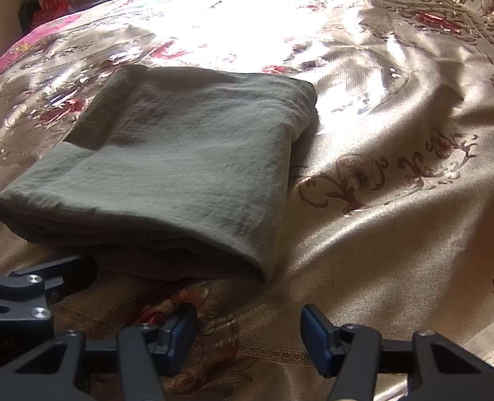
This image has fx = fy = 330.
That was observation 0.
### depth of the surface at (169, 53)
18.7 in.

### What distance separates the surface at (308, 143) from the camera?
10.2 in.

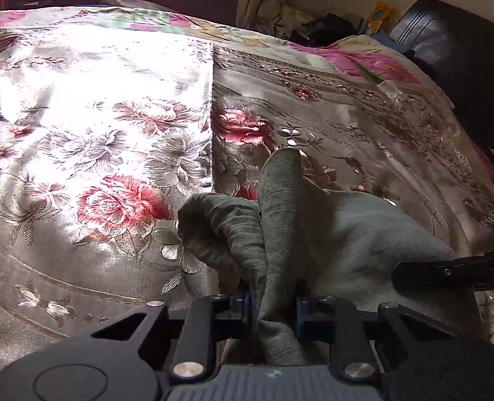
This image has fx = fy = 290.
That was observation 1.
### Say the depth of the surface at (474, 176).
23.8 in.

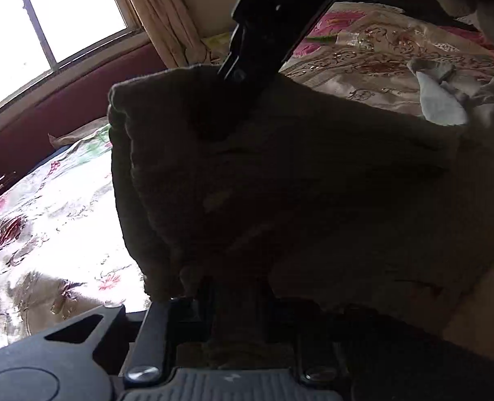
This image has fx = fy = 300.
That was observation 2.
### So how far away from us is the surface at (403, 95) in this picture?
19.7 in.

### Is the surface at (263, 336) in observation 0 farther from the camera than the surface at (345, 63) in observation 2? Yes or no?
No.

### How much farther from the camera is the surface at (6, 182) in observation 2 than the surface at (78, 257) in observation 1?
51.2 in.

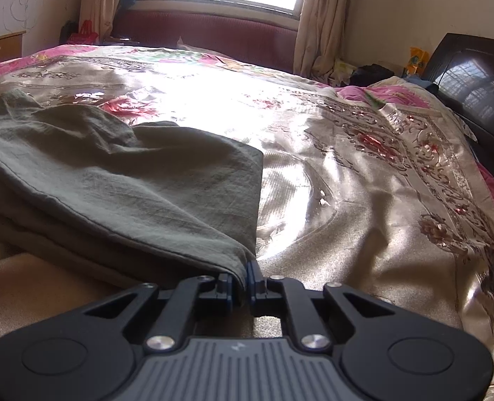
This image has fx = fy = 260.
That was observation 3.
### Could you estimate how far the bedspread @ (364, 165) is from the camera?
16.7 in.

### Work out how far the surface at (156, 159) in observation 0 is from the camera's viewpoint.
9.1 in.

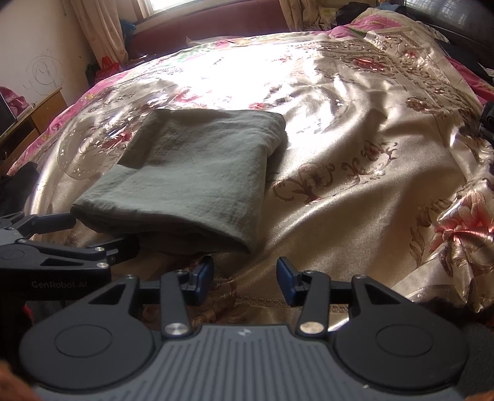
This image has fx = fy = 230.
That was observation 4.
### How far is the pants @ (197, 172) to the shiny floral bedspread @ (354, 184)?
6.3 in.

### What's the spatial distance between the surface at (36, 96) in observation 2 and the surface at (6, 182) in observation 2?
26.7 in.

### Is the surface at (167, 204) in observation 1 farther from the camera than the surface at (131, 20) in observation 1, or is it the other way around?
The surface at (131, 20) in observation 1.

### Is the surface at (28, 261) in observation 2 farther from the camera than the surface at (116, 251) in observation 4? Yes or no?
Yes.

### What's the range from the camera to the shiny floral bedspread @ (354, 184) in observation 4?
8.5 in.

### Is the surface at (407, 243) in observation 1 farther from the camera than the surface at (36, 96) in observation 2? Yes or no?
No.

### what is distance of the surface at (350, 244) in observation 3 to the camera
8.3 in.

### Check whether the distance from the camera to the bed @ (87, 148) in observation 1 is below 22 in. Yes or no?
Yes.

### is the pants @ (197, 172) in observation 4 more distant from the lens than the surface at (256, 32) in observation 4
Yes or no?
No.

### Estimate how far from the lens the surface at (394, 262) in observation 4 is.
6.4 in.

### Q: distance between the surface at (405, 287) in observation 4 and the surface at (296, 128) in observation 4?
10.4 in.

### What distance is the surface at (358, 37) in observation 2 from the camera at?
31.5 in.

